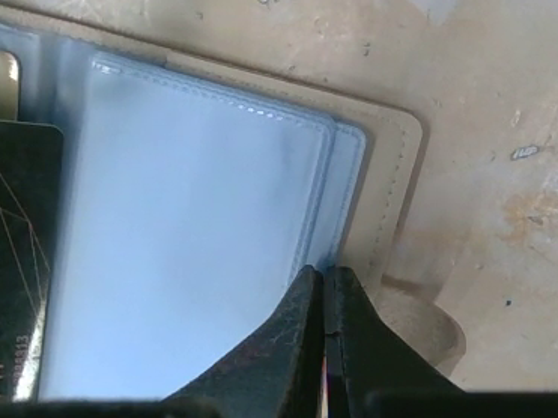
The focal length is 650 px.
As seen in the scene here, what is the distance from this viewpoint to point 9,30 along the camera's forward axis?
0.500ft

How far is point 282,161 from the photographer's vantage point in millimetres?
147

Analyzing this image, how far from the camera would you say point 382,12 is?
135mm

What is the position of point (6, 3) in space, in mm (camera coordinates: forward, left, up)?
(153, 62, 47)

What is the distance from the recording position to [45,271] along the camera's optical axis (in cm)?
16.2

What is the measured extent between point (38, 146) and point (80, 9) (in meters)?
0.032

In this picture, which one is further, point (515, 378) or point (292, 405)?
point (515, 378)

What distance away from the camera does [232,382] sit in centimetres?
8.3

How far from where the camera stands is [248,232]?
15.3 cm

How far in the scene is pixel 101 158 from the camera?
0.155 metres

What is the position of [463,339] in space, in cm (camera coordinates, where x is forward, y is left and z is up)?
(15.5, -4.5, -3.2)

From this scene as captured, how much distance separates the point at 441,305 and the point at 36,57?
0.361ft

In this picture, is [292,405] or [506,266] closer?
[292,405]

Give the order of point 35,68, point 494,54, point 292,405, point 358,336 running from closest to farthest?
point 292,405 < point 358,336 < point 494,54 < point 35,68

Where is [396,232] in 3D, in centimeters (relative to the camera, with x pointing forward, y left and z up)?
(15.0, -2.8, -0.5)

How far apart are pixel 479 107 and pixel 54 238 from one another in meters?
0.103

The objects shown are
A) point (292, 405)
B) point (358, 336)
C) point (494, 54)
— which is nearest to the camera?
point (292, 405)

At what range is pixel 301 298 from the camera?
12.0 centimetres

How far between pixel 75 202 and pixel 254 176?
0.144 feet

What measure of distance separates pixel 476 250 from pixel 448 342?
25 millimetres

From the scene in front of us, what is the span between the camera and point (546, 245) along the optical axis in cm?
14.3

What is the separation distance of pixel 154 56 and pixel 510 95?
3.12 inches

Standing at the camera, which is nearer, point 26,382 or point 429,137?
point 429,137
